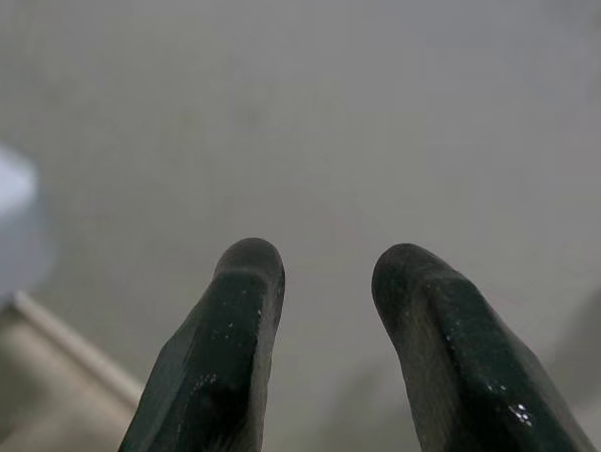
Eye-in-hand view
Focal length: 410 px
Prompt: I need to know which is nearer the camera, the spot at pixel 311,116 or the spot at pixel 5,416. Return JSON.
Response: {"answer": "spot at pixel 311,116"}

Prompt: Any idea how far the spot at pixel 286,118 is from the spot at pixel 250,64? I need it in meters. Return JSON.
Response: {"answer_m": 0.052}

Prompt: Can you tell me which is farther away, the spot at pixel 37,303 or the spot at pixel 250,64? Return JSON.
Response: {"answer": "spot at pixel 37,303"}

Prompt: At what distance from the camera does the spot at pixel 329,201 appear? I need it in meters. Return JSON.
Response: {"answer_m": 0.353}

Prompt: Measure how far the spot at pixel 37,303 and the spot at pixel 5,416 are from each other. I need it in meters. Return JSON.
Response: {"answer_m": 0.227}

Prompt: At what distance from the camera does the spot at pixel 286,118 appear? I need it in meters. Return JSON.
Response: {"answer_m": 0.340}

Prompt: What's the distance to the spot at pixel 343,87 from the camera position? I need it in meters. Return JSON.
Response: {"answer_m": 0.303}

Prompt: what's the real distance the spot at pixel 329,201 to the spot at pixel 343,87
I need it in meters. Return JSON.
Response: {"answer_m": 0.096}

